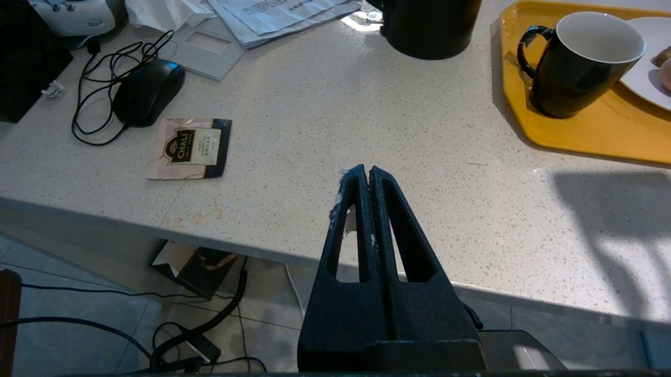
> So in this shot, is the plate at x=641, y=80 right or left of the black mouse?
Right.
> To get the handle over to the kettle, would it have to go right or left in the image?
Left.
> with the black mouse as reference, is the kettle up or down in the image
Up.
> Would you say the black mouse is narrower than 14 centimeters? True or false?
True.
